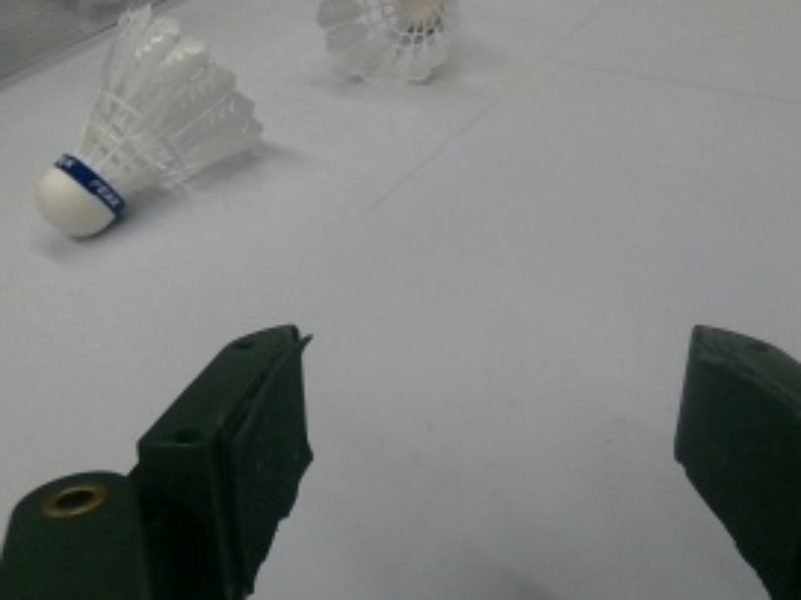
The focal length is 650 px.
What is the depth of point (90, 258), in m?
0.226
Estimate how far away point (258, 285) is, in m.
0.206
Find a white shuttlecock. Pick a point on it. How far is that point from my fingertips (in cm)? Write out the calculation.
Where the fingertips would meet: pixel (493, 391), depth ≈ 11.2 cm
White shuttlecock: pixel (388, 36), depth ≈ 28.3 cm
Forward = object depth − fingertip depth = 28.3 − 11.2 = 17.1 cm
Right of the fingertips ≈ -3.2 cm
Down from the fingertips ≈ -14.7 cm
Total distance = √(forward² + right² + down²) = √(17.1² + (-3.2)² + (-14.7)²) = 22.8 cm
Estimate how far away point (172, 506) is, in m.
0.070
